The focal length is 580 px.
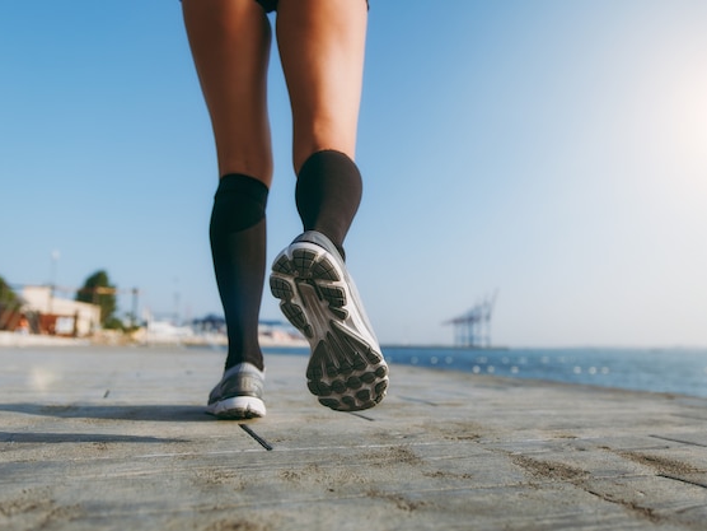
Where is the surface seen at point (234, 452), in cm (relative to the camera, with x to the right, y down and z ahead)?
(-20, 31, 95)

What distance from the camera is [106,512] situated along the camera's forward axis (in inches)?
24.1

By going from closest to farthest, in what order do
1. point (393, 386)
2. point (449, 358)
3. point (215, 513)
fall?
1. point (215, 513)
2. point (393, 386)
3. point (449, 358)

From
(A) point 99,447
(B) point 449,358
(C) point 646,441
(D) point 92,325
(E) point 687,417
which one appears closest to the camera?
(A) point 99,447

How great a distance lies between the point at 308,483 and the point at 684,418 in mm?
1407

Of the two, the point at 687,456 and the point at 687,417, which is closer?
the point at 687,456

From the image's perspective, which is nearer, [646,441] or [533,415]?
[646,441]

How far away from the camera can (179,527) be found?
1.86ft

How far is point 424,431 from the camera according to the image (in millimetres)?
1260

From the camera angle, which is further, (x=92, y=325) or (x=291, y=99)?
(x=92, y=325)

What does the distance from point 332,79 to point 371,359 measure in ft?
1.95

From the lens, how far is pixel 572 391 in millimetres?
2667

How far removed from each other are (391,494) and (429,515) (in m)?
0.09

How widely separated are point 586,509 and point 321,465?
38 centimetres

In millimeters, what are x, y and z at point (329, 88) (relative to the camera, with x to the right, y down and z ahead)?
(-49, -368, 1203)

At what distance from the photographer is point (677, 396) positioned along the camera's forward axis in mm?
2587

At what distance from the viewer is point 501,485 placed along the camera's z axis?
770 millimetres

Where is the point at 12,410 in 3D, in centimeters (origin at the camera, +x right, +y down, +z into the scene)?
(-89, 38, 150)

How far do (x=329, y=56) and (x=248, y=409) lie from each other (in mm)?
804

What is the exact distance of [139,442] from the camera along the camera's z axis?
3.48 feet

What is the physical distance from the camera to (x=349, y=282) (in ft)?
3.37

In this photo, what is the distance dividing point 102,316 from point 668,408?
5879cm

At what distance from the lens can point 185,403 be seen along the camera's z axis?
178 cm
